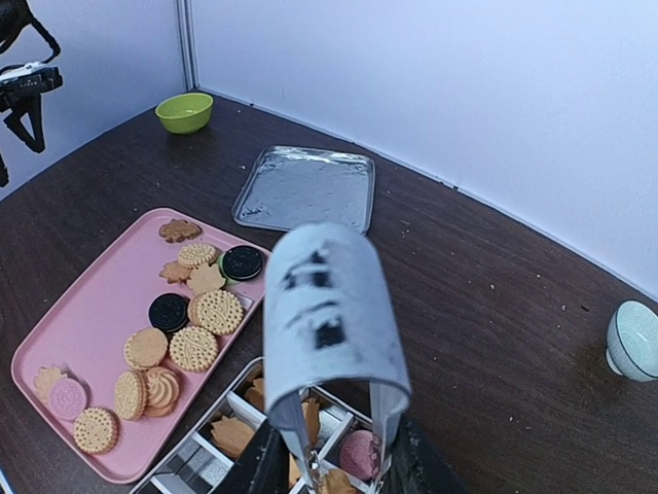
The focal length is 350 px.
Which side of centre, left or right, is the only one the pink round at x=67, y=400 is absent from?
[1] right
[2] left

1

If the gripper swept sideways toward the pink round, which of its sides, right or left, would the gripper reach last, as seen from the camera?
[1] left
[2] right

1

